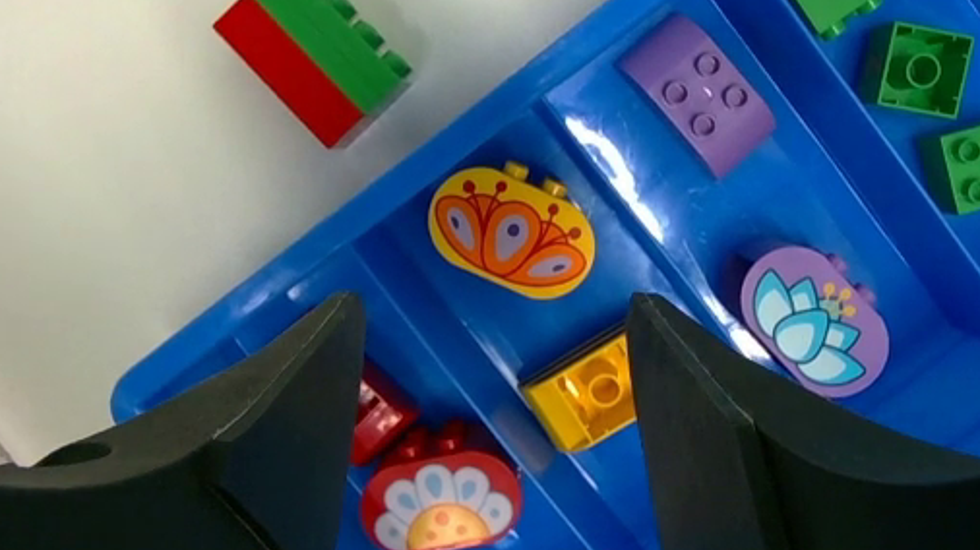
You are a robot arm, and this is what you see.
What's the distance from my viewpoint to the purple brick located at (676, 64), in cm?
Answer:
It's about 28.5cm away.
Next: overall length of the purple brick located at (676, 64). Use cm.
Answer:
around 5.9cm
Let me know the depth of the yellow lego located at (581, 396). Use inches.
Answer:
It's about 11.8in away.
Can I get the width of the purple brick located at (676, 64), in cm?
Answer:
3.0cm
